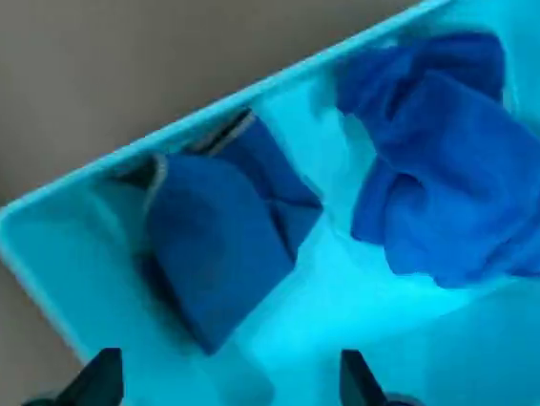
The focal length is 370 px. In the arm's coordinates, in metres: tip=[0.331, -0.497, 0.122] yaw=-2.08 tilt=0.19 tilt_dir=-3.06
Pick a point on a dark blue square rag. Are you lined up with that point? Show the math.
Dark blue square rag: pixel (458, 198)
Where the gripper would land: (228, 276)
Offset right in the image ≈ 0.132 m
Offset up in the image ≈ 0.053 m
Image right, in the arm's axes = (cos(yaw), sin(yaw)) = (cos(-2.08), sin(-2.08)) = (-0.487, -0.873)
Image up, in the arm's axes = (-sin(yaw), cos(yaw)) = (0.873, -0.487)
Move = offset right × image right + offset up × image up = 0.132 × (-0.487, -0.873) + 0.053 × (0.873, -0.487) = (-0.018, -0.141) m
Target = tip + move = (0.331, -0.497) + (-0.018, -0.141) = (0.313, -0.638) m
Distance to move = √((-0.018)² + (-0.141)²) = 0.142 m
Lined up (within 0.02 m)? 0.142 ≥ 0.02, so no
